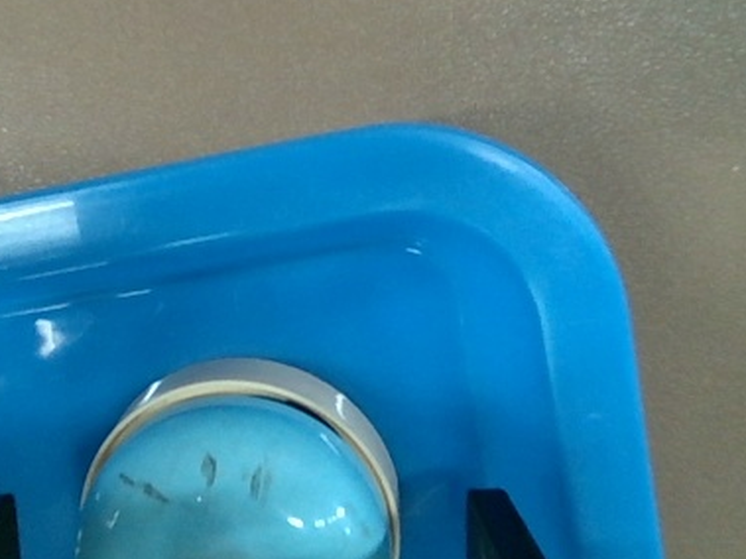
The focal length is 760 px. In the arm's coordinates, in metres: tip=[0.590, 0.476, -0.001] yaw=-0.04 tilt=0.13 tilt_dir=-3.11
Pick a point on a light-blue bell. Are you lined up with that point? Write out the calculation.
Light-blue bell: at (241, 528)
Going straight down, the gripper lands at: (242, 504)
Offset right in the image ~ 0.007 m
Offset up in the image ~ 0.015 m (as if seen from straight overhead; perspective puts the point's pixel below the landing spot)
Image right, in the arm's axes = (cos(yaw), sin(yaw)) = (cos(-0.04), sin(-0.04)) = (0.999, -0.040)
Image up, in the arm's axes = (-sin(yaw), cos(yaw)) = (0.040, 0.999)
Move = offset right * image right + offset up * image up = 0.007 * (0.999, -0.040) + 0.015 * (0.040, 0.999) = (0.008, 0.015) m
Goal = tip + move = (0.590, 0.476) + (0.008, 0.015) = (0.598, 0.491) m
Distance to move = sqrt(0.008**2 + 0.015**2) = 0.017 m
Lined up (within 0.02 m)? 0.017 < 0.02, so yes
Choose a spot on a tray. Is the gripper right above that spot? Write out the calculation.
Tray: at (247, 197)
Going straight down, the gripper lands at: (242, 504)
Offset right in the image ~ 0.009 m
Offset up in the image ~ 0.069 m
Image right, in the arm's axes = (cos(yaw), sin(yaw)) = (cos(-0.04), sin(-0.04)) = (0.999, -0.040)
Image up, in the arm's axes = (-sin(yaw), cos(yaw)) = (0.040, 0.999)
Move = offset right * image right + offset up * image up = 0.009 * (0.999, -0.040) + 0.069 * (0.040, 0.999) = (0.012, 0.069) m
Goal = tip + move = (0.590, 0.476) + (0.012, 0.069) = (0.602, 0.545) m
Distance to move = sqrt(0.012**2 + 0.069**2) = 0.070 m
Lined up (within 0.02 m)? 0.070 >= 0.02, so no
